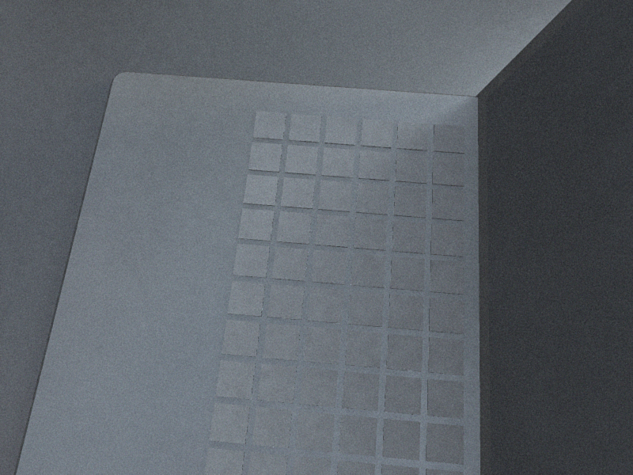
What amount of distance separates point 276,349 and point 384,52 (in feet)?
0.607

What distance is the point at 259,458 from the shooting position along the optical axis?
255 mm

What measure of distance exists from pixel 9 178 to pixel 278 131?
148 millimetres

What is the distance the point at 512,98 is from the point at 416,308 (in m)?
0.111

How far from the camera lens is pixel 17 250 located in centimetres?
30.3

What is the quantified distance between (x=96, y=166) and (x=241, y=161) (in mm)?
75

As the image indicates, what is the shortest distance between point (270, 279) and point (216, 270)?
2.7cm

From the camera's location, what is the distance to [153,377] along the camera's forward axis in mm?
269

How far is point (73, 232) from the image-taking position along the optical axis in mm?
306

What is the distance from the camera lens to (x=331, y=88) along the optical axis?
1.056 ft

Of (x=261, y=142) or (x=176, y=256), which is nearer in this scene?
(x=176, y=256)

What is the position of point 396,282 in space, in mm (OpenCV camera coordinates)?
(39, 21, 282)

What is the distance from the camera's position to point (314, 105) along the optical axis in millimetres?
318

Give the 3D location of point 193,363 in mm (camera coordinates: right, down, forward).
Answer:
(-57, 58, 271)

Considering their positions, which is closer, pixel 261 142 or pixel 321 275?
pixel 321 275

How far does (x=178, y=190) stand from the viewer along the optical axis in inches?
11.86

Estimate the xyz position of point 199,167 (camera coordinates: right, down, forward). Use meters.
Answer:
(-0.061, -0.036, 0.306)

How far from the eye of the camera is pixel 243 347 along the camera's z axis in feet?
0.893

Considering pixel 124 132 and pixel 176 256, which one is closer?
pixel 176 256

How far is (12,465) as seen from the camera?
0.267 metres

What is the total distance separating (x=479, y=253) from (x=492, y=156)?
0.160 ft
